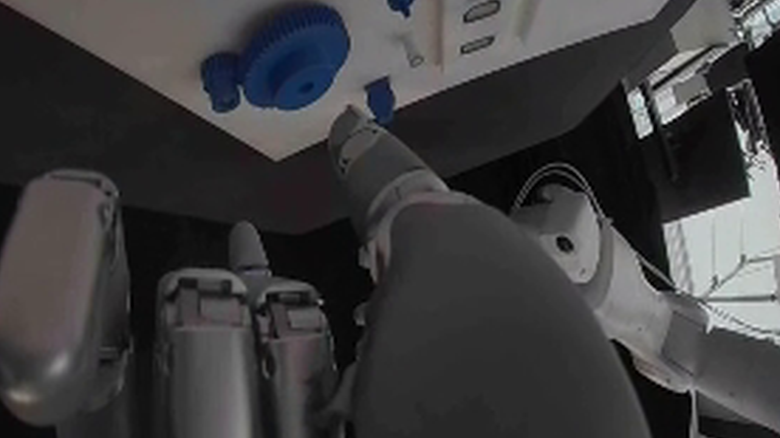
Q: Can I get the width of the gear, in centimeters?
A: 6.0 centimetres
